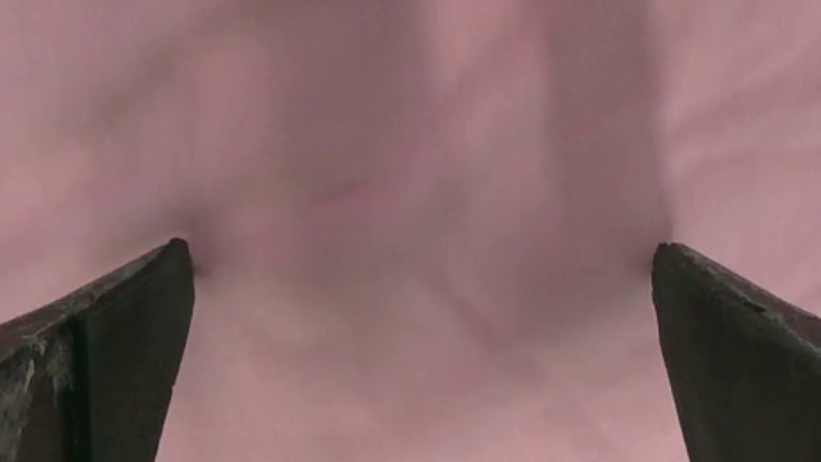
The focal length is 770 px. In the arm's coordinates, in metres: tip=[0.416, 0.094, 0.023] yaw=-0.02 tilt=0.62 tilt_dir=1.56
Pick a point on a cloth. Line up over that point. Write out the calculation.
Cloth: at (422, 8)
Where the gripper would land: (421, 251)
Gap right in the picture ≈ 0.000 m
Gap up in the picture ≈ 0.048 m
Picture right, in the arm's axes = (cos(yaw), sin(yaw)) = (cos(-0.02), sin(-0.02)) = (1.000, -0.020)
Picture up, in the arm's axes = (-sin(yaw), cos(yaw)) = (0.020, 1.000)
Move = gap right * picture right + gap up * picture up = 0.000 * (1.000, -0.020) + 0.048 * (0.020, 1.000) = (0.001, 0.048) m
New position = tip + move = (0.416, 0.094) + (0.001, 0.048) = (0.417, 0.142) m
Distance to move = sqrt(0.001^2 + 0.048^2) = 0.048 m
Already lined up (within 0.02 m)? 0.048 >= 0.02, so no
